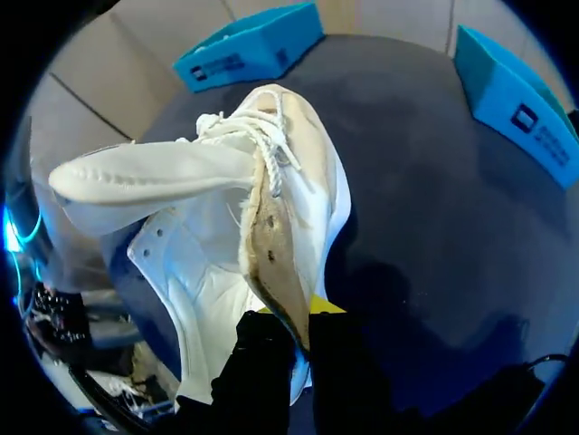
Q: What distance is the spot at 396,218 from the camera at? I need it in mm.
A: approx. 199 mm
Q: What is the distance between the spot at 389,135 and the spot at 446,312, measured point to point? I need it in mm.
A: approx. 242 mm
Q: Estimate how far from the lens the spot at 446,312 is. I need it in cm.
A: approx. 15.3 cm
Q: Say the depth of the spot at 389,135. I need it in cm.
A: approx. 23.1 cm
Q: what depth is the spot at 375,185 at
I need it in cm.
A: approx. 21.7 cm
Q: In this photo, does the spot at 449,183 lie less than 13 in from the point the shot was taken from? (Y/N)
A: Y
